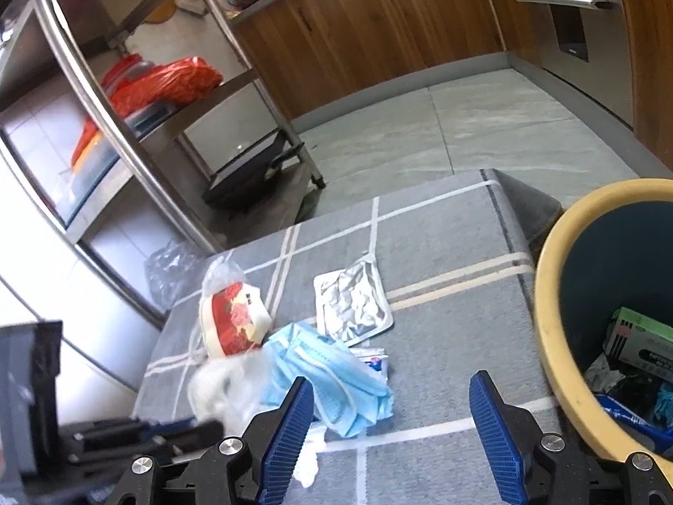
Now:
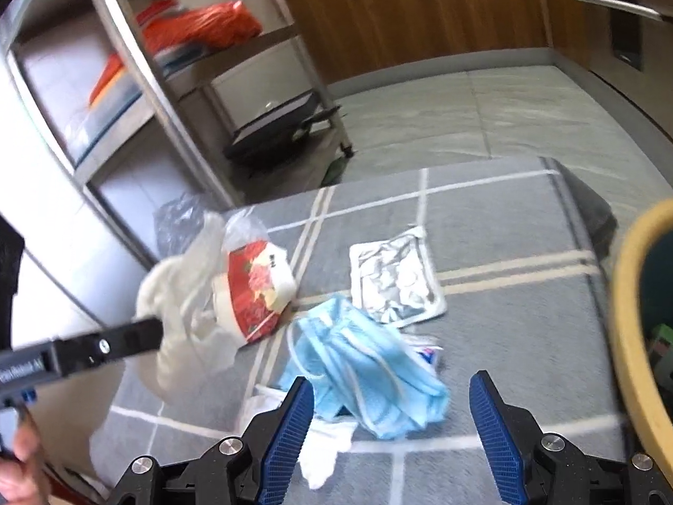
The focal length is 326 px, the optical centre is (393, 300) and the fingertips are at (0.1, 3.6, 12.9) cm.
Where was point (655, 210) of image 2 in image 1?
[582, 203]
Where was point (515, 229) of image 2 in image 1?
[454, 243]
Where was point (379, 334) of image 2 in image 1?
[327, 349]
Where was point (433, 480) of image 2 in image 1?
[390, 469]
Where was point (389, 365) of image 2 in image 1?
[337, 374]
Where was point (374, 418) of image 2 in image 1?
[333, 419]
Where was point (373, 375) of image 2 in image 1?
[326, 384]
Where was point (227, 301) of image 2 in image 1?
[214, 338]
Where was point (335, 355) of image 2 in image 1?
[294, 370]
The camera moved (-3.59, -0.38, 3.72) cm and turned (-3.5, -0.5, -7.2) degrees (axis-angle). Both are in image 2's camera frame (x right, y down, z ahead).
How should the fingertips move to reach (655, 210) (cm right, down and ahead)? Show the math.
Same point in image 1: (582, 203)
Lens distortion: too large to triangulate
Depth ≈ 18.1 cm
Right of the camera ≈ 20.0 cm
Down from the camera ≈ -6.9 cm
Offset = (right, down, depth) − fingertips = (20.0, -6.9, 18.1) − (0.1, 3.6, 12.9) = (19.9, -10.5, 5.2) cm
Is that point where the fingertips would close? no
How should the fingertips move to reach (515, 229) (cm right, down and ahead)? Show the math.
Same point in image 1: (454, 243)
Lens distortion: too large to triangulate
Depth ≈ 25.5 cm
Right of the camera ≈ 10.2 cm
Down from the camera ≈ -6.0 cm
Offset = (right, down, depth) − fingertips = (10.2, -6.0, 25.5) − (0.1, 3.6, 12.9) = (10.1, -9.6, 12.6) cm
Is that point where the fingertips would close? no
